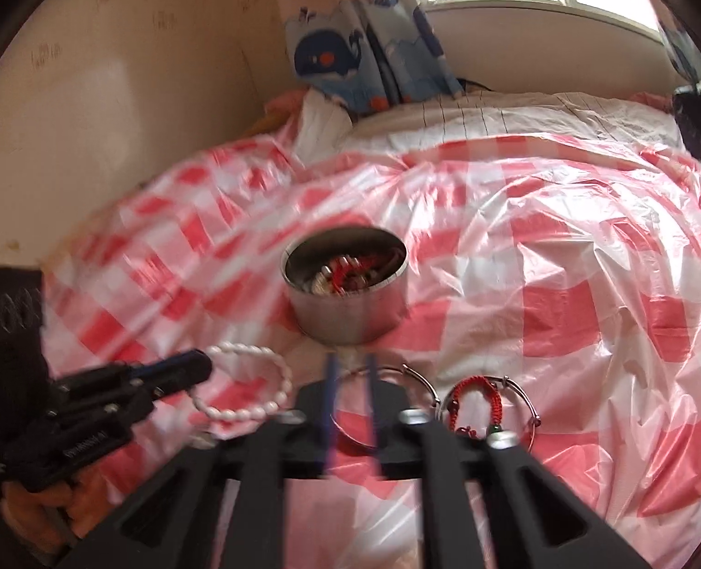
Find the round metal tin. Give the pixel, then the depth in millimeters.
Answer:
(347,298), 181 millimeters

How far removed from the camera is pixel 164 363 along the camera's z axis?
13.7 cm

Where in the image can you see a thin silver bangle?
[412, 373]

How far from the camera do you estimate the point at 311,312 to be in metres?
0.20

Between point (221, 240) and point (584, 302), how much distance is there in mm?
464

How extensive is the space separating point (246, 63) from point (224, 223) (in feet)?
3.51

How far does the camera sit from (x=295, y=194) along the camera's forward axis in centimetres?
43.4

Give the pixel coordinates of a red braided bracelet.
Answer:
(480, 395)

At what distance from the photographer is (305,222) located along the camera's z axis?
35.0cm

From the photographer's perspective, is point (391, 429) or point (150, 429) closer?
point (391, 429)

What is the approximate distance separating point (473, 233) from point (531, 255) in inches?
2.94

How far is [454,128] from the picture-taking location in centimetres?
60.5

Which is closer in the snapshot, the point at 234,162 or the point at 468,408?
the point at 468,408

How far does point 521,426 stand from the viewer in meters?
0.12

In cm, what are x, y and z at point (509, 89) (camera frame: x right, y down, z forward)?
(56.1, -70.1, 71.3)

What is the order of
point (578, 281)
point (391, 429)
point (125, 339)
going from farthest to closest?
1. point (125, 339)
2. point (578, 281)
3. point (391, 429)

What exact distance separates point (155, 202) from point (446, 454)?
1.646 feet

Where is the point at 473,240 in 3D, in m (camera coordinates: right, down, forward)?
(0.119, -0.043, 0.256)

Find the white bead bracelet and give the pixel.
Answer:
[254,395]

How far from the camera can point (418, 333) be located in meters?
0.19

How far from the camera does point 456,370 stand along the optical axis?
16.3 centimetres
